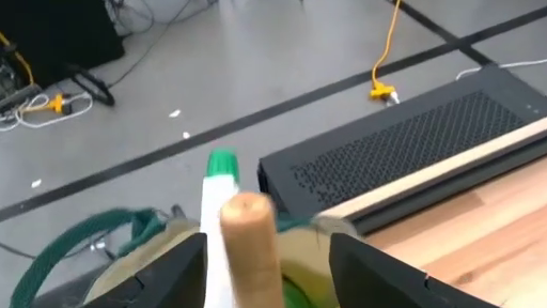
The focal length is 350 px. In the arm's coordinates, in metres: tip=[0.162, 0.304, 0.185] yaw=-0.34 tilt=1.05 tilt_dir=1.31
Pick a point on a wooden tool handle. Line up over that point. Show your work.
Wooden tool handle: pixel (248, 275)
Where the gripper would land: (272, 251)
Error right in the image ≈ -0.008 m
Error up in the image ≈ -0.006 m
Image right, in the arm's axes = (cos(yaw), sin(yaw)) = (cos(-0.34), sin(-0.34)) = (0.943, -0.333)
Image up, in the arm's axes = (-sin(yaw), cos(yaw)) = (0.333, 0.943)
Move = error right × image right + error up × image up = -0.008 × (0.943, -0.333) + (-0.006) × (0.333, 0.943) = (-0.010, -0.003) m
New position = tip + move = (0.162, 0.304) + (-0.010, -0.003) = (0.152, 0.301) m
Length of the move = √((-0.010)² + (-0.003)²) = 0.010 m
Lined up to begin with (within 0.02 m)? 0.010 < 0.02, so yes
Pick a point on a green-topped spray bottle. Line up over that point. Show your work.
Green-topped spray bottle: pixel (221, 178)
Where the gripper would land: (272, 251)
Error right in the image ≈ -0.022 m
Error up in the image ≈ 0.052 m
Image right, in the arm's axes = (cos(yaw), sin(yaw)) = (cos(-0.34), sin(-0.34)) = (0.943, -0.333)
Image up, in the arm's axes = (-sin(yaw), cos(yaw)) = (0.333, 0.943)
Move = error right × image right + error up × image up = -0.022 × (0.943, -0.333) + 0.052 × (0.333, 0.943) = (-0.003, 0.056) m
New position = tip + move = (0.162, 0.304) + (-0.003, 0.056) = (0.159, 0.360) m
Length of the move = √((-0.003)² + 0.056²) = 0.056 m
Lined up to begin with (within 0.02 m)? 0.056 ≥ 0.02, so no
